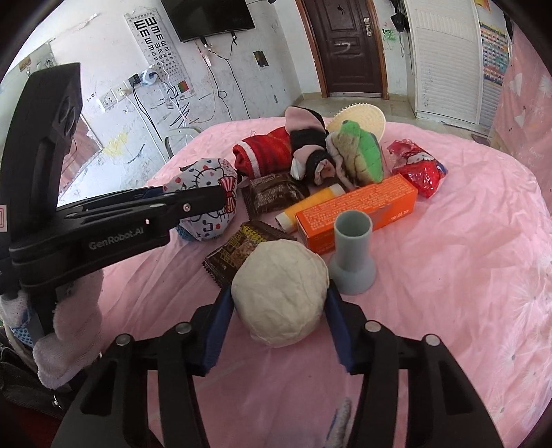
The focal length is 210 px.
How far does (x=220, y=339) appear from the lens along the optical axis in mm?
87

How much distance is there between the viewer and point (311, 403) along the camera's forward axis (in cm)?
8.4

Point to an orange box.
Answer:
(358, 210)

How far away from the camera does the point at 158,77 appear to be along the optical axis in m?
0.794

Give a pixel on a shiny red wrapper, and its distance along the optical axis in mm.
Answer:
[417, 169], 134 mm

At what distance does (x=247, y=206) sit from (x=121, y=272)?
6.22 inches

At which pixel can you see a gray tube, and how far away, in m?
(352, 255), 0.100 m

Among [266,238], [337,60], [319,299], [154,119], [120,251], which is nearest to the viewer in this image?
[120,251]

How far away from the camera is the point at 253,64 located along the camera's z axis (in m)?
1.472

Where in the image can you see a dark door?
(348, 48)

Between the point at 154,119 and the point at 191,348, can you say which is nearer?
the point at 191,348

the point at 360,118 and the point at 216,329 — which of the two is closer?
the point at 216,329

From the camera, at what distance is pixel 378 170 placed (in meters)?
0.139

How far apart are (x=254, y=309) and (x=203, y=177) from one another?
0.104 meters

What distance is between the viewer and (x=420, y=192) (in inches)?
5.44

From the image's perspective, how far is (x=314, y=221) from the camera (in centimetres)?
13.2

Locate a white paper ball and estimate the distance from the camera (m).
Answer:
(279, 293), 0.096 m

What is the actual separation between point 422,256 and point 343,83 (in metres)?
2.920

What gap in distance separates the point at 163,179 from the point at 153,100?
38.70 inches

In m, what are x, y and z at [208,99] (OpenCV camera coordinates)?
(-0.472, -0.931, 1.173)

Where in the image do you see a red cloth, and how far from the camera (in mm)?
(265, 151), 200 mm

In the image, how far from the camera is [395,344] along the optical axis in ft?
0.206

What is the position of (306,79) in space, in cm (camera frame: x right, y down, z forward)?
(38.7, -208.3, 225.7)
